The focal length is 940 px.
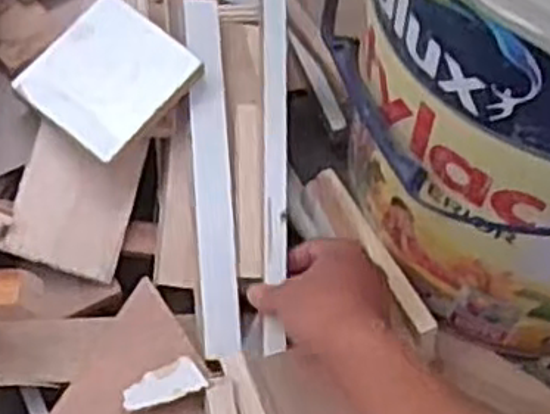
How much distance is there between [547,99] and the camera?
434 mm

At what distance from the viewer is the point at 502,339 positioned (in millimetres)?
661

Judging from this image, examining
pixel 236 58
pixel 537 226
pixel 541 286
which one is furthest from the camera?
pixel 236 58

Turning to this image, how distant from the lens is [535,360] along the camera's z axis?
27.23 inches

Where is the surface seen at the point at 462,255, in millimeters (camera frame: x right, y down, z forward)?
(116, 30, 595)

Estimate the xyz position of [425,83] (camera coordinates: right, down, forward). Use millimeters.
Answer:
(78, -65, 495)

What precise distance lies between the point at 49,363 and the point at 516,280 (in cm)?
29.8

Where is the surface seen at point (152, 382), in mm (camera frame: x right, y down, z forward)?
(-78, 111, 596)

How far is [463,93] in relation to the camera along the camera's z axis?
18.60 inches

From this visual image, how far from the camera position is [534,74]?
426mm

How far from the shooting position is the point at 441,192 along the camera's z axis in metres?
0.55

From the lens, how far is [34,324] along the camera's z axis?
24.01 inches

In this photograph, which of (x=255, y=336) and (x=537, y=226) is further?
(x=255, y=336)

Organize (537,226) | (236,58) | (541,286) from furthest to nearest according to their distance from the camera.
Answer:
(236,58) → (541,286) → (537,226)

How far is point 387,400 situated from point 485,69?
16.8cm

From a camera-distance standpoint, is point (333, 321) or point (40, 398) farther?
point (40, 398)

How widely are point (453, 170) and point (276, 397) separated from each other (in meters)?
0.20

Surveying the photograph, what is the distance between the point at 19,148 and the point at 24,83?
52 millimetres

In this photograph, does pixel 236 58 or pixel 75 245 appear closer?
pixel 75 245

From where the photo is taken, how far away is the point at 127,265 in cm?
64.5

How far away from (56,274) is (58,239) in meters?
0.03

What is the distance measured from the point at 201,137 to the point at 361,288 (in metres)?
0.16

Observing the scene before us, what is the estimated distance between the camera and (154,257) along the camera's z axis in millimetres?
656
